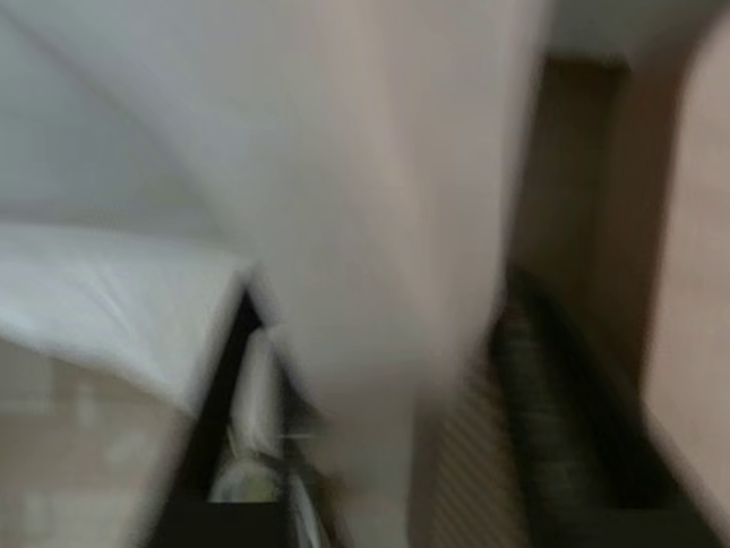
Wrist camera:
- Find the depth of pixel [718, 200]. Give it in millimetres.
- Approximately 125 mm.
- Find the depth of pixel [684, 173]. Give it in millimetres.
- Approximately 126 mm.
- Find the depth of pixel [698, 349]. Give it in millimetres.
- Approximately 127 mm.
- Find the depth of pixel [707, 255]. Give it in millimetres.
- Approximately 126 mm.
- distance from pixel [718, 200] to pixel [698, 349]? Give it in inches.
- About 1 in, straight-line.
